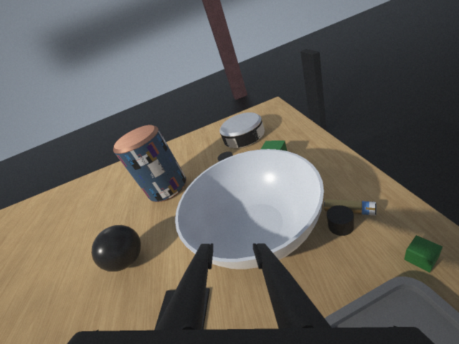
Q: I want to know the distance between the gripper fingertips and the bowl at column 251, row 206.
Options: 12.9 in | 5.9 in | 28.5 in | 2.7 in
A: 5.9 in
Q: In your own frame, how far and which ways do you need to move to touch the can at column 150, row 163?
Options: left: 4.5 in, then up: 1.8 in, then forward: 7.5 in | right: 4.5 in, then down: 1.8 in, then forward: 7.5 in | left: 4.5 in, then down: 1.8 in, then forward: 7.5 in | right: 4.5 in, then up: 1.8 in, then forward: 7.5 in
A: left: 4.5 in, then up: 1.8 in, then forward: 7.5 in
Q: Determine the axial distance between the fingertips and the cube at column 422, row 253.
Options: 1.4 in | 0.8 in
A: 0.8 in
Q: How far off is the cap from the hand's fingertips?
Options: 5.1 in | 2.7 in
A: 5.1 in
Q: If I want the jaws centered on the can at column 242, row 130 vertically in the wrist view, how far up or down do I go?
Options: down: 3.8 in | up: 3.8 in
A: up: 3.8 in
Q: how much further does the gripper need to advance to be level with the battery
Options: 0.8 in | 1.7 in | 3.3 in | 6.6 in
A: 3.3 in
